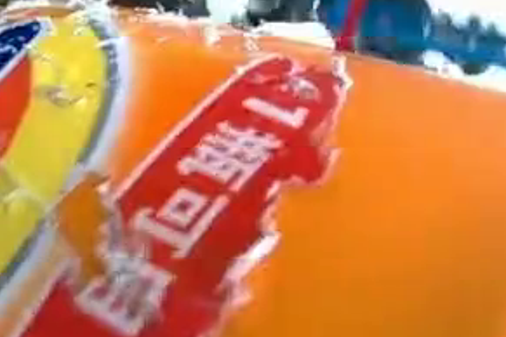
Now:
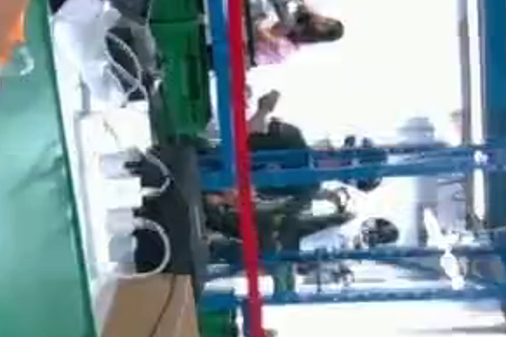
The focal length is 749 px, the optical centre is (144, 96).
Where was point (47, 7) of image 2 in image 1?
out of view
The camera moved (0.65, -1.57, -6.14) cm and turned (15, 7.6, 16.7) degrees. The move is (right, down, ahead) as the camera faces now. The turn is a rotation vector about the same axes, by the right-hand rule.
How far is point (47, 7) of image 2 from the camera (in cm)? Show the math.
Match in image 1: out of view, so can't triangulate
Estimated depth ≈ 91.5 cm
